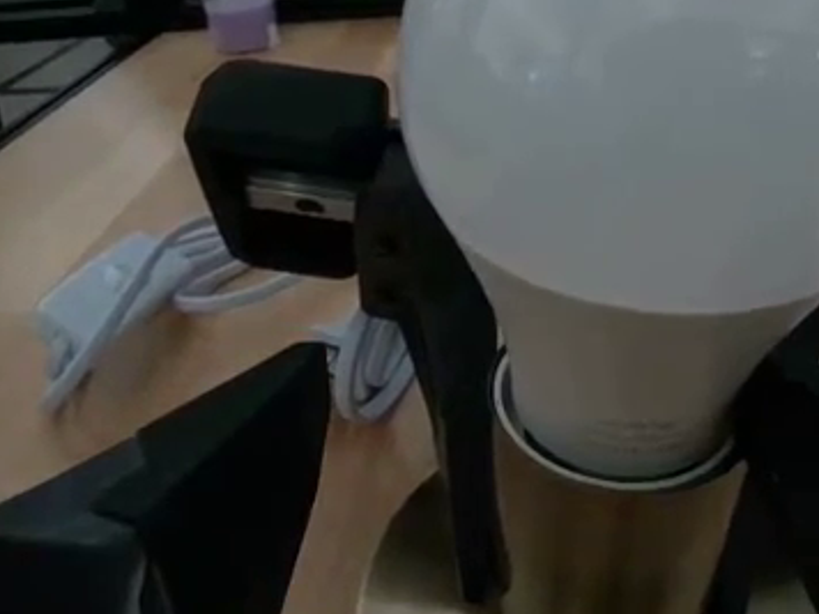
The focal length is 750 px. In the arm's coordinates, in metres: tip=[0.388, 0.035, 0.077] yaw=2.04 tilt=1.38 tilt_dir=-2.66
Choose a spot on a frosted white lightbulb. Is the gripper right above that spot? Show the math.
Frosted white lightbulb: pixel (682, 44)
Going straight down, the gripper lands at: (534, 377)
Gap right in the image ≈ 0.013 m
Gap up in the image ≈ -0.018 m, after correcting for the viewing angle (in raw pixels, the point is above the landing spot)
Image right, in the arm's axes = (cos(yaw), sin(yaw)) = (cos(2.04), sin(2.04)) = (-0.452, 0.892)
Image up, in the arm's axes = (-sin(yaw), cos(yaw)) = (-0.892, -0.452)
Move = gap right · image right + gap up · image up = 0.013 · (-0.452, 0.892) + (-0.018) · (-0.892, -0.452) = (0.010, 0.020) m
New position = tip + move = (0.388, 0.035) + (0.010, 0.020) = (0.398, 0.055) m
Distance to move = √(0.010² + 0.020²) = 0.022 m
Lined up (within 0.02 m)? 0.022 ≥ 0.02, so no
